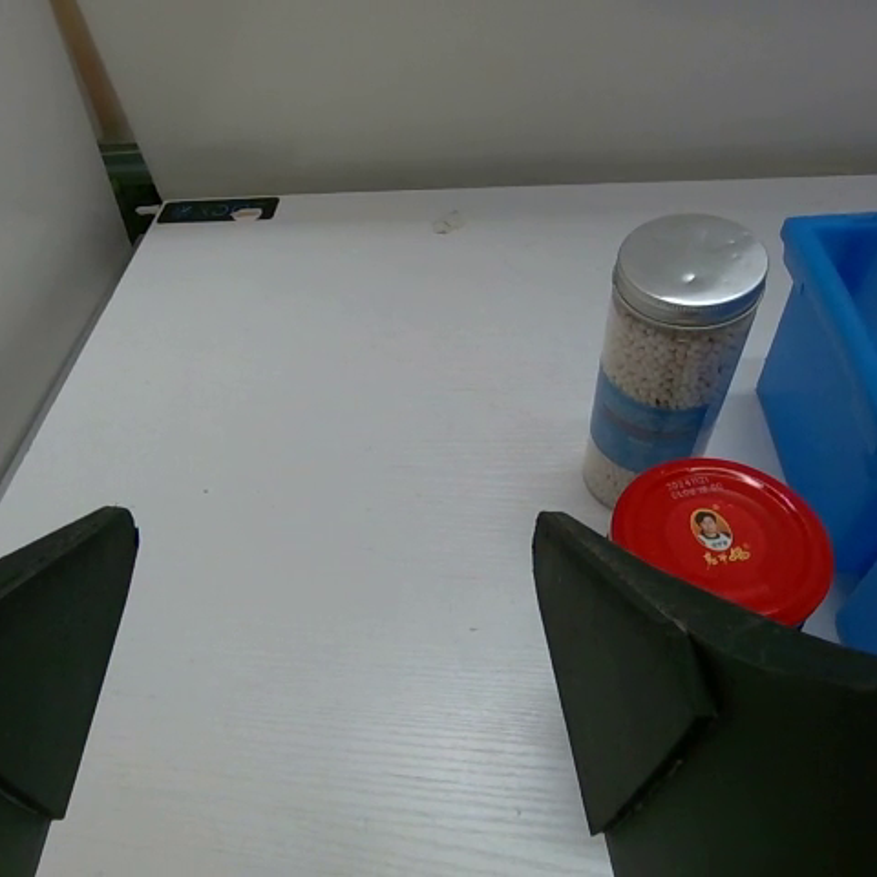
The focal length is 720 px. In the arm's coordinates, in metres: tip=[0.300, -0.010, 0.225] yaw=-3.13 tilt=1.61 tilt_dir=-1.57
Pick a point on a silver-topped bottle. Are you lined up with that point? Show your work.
Silver-topped bottle: pixel (675, 357)
Where the gripper would land if lowered straight down: (399, 812)
Gap right in the picture ≈ 0.129 m
Gap up in the picture ≈ 0.140 m
Picture right, in the arm's axes = (cos(yaw), sin(yaw)) = (cos(-3.13), sin(-3.13)) = (-1.000, -0.012)
Picture up, in the arm's axes = (-sin(yaw), cos(yaw)) = (0.012, -1.000)
Move = gap right × picture right + gap up × picture up = 0.129 × (-1.000, -0.012) + 0.140 × (0.012, -1.000) = (-0.127, -0.142) m
Goal = tip + move = (0.300, -0.010) + (-0.127, -0.142) = (0.173, -0.152) m
Distance to move = √((-0.127)² + (-0.142)²) = 0.191 m
Lined up (within 0.02 m)? 0.191 ≥ 0.02, so no
